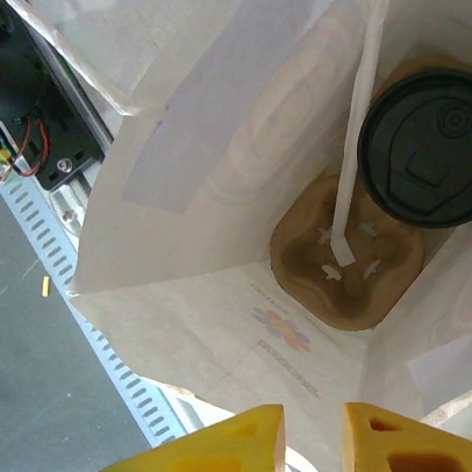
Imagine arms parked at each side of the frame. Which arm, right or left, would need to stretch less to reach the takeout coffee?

right

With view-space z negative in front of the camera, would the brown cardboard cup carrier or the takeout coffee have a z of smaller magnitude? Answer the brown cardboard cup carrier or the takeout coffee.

the takeout coffee

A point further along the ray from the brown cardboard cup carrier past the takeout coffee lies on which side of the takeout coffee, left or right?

right

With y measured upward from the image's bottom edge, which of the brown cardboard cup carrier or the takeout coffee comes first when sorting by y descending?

the takeout coffee

